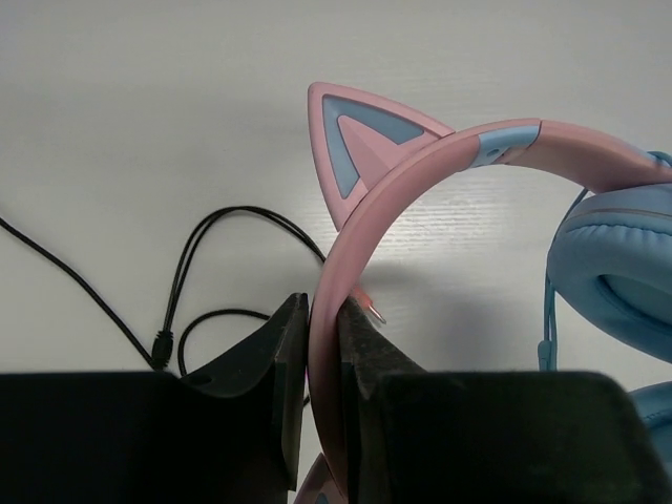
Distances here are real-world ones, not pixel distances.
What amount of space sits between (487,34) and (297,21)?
0.142 metres

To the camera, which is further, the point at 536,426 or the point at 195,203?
the point at 195,203

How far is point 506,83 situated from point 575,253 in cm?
19.6

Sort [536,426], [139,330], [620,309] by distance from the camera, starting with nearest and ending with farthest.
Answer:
1. [536,426]
2. [620,309]
3. [139,330]

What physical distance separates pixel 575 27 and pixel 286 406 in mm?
367

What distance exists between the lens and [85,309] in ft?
0.791

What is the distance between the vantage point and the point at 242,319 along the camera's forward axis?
0.822 feet

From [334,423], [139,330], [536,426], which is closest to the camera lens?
[536,426]

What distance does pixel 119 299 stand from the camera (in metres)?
0.244

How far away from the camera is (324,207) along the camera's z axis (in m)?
0.269

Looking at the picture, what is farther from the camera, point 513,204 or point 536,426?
point 513,204

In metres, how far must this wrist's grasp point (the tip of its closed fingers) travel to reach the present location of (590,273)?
0.102

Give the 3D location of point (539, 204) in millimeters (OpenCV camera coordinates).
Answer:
(140, -38, 286)

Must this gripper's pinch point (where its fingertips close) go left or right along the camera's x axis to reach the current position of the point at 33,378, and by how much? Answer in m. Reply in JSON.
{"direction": "left", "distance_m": 0.020}

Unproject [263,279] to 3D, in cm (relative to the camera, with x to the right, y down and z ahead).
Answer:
(-4.7, 1.4, 25.6)

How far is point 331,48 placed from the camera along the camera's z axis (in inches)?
11.40

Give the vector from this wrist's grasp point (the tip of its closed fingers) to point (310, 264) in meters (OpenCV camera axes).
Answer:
(-0.012, -0.012, 0.111)

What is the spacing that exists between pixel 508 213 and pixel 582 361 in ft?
0.358

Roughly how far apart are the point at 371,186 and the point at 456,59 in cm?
21.7

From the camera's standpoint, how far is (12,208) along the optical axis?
24.7 centimetres

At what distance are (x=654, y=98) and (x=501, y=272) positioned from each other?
0.629 ft

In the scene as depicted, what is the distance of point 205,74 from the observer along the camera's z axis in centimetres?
27.6

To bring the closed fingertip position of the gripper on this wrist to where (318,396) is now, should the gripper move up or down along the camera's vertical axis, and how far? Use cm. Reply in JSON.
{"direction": "down", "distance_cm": 2.5}

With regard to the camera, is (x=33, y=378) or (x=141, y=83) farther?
(x=141, y=83)

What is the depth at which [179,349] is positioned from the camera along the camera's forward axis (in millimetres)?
242

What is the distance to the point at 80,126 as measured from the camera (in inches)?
10.24

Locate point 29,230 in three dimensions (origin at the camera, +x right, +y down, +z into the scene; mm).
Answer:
(-187, -17, 245)
